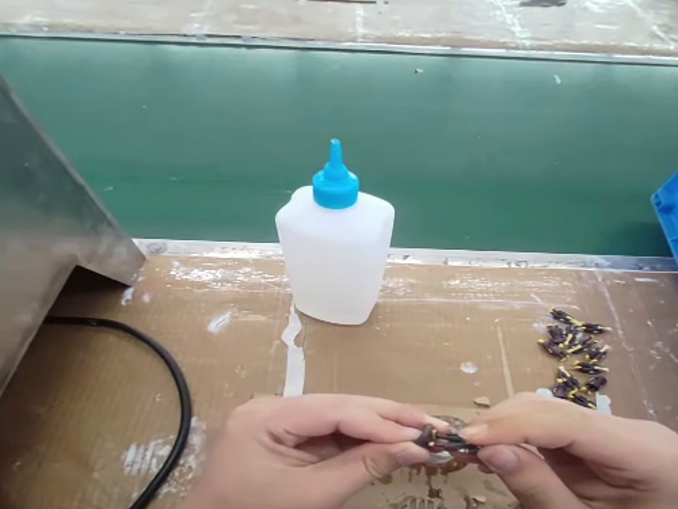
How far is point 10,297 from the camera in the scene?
0.28 m

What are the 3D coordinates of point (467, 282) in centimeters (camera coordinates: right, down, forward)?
(12.9, 3.7, 42.6)

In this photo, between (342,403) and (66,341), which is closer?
(342,403)

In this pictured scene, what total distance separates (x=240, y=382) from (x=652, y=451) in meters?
0.29

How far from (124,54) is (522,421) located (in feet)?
3.04

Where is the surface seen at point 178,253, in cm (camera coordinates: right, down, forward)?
(-16.7, 0.0, 46.3)

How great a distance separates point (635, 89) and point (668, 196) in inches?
15.93

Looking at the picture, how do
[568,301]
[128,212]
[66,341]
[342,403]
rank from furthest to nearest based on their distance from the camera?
[128,212] > [568,301] > [66,341] > [342,403]

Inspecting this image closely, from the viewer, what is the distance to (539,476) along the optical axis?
155 mm

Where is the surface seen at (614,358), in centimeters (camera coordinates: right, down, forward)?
(25.0, 12.1, 35.7)

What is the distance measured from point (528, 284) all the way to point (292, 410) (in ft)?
1.08

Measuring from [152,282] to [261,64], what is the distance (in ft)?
1.89

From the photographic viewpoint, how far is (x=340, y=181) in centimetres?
26.1

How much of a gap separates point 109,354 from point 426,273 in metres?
0.31

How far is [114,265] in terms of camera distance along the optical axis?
397 mm

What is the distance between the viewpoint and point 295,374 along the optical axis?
34.3 centimetres

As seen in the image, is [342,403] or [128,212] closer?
[342,403]

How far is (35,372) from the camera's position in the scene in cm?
34.5

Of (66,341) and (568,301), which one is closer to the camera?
(66,341)

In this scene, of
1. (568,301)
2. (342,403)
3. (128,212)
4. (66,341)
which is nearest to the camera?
(342,403)

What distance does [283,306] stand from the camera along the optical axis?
402 millimetres

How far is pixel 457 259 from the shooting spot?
0.46 m

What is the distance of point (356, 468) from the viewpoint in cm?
17.5
